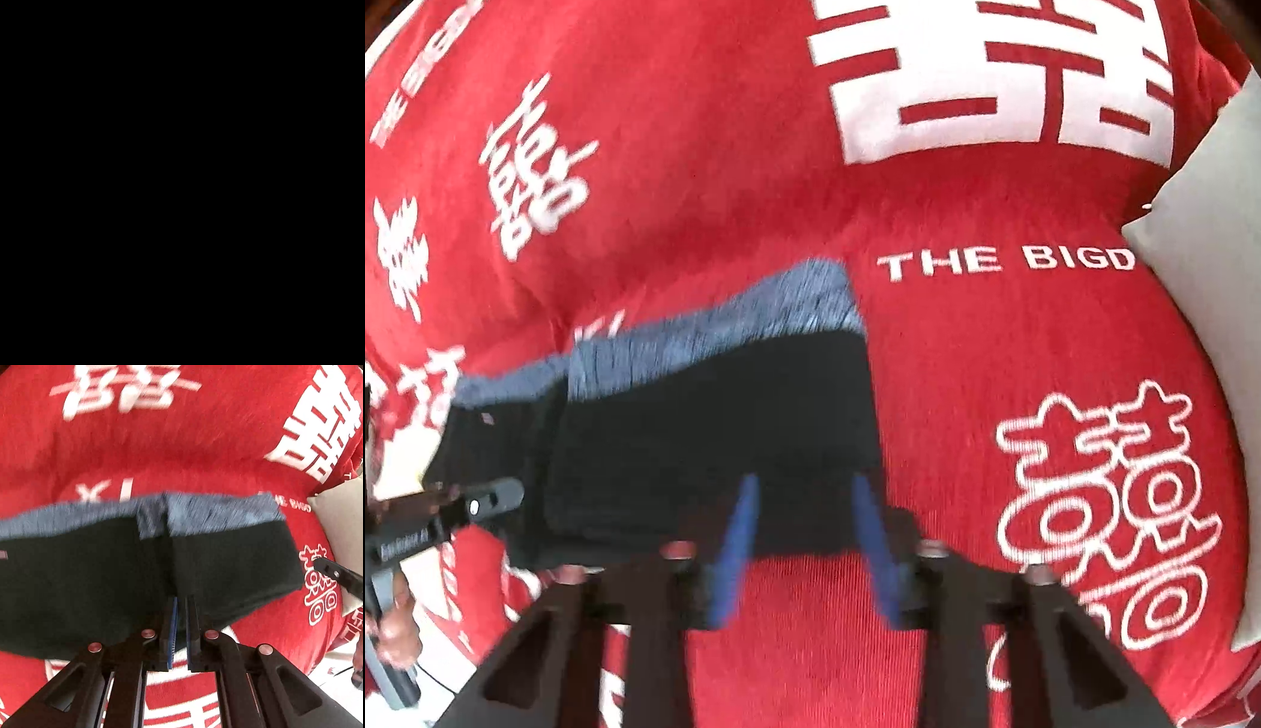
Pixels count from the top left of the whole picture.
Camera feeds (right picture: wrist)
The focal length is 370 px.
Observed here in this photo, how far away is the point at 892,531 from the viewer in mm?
80

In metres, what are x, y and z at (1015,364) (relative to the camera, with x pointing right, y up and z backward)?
(0.127, 0.002, -0.206)

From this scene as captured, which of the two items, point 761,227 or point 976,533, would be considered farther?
point 761,227

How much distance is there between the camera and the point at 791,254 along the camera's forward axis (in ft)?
0.990

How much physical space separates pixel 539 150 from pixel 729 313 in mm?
229

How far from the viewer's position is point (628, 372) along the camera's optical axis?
8.83 inches

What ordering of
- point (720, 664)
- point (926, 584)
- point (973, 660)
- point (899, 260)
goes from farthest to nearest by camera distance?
point (899, 260), point (720, 664), point (926, 584), point (973, 660)

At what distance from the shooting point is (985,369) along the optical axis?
0.690 feet

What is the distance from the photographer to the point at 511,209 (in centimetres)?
24.4

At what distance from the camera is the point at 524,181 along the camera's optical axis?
222 millimetres

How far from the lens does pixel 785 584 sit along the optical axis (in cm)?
17.7

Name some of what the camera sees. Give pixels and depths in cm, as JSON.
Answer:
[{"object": "pants", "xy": [705, 439], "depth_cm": 19.4}]

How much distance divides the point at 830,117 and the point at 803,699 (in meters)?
0.359

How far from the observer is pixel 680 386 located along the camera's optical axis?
210mm

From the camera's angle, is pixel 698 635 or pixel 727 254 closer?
pixel 698 635

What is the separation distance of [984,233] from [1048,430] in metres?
0.164

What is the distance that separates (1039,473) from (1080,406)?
5.2 cm

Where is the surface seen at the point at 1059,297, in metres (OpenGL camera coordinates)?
(0.177, 0.051, -0.221)
